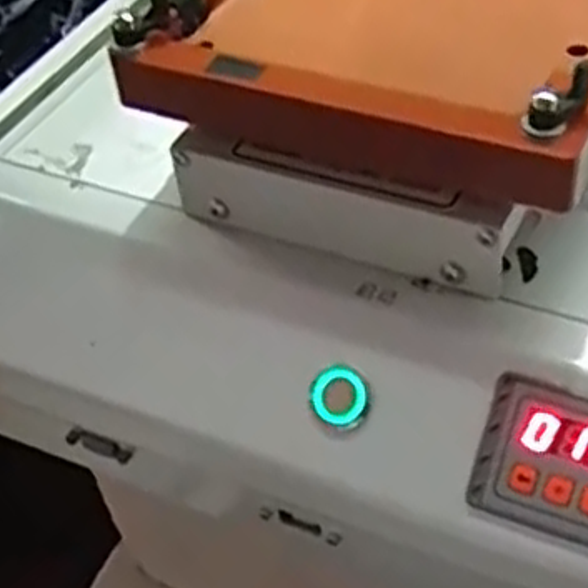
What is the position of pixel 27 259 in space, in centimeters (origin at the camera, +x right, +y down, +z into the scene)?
(-9.7, -1.3, 39.3)

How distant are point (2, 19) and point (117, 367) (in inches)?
14.89

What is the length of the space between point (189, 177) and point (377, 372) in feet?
0.32

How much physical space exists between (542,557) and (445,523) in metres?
0.03

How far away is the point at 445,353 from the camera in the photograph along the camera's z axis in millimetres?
338

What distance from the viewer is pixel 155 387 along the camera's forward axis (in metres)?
0.38

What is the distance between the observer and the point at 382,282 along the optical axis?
352mm

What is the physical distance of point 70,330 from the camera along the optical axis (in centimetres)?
38.6

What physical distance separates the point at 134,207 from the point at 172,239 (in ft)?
0.07

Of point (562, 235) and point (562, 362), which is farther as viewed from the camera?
point (562, 235)

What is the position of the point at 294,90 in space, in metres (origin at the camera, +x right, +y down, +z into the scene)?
(0.000, -0.060, 0.316)

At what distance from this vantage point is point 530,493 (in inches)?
12.49

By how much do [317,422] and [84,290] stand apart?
0.10m

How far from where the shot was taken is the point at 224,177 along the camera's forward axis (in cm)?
37.2

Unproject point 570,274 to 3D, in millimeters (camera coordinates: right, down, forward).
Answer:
(92, -7, 348)

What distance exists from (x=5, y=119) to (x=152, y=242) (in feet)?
0.33

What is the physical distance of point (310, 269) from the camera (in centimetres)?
36.3

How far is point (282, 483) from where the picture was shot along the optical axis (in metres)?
0.36

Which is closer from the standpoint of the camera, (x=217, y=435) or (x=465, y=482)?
(x=465, y=482)

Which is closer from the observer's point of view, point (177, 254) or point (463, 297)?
point (463, 297)

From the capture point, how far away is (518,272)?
349 millimetres
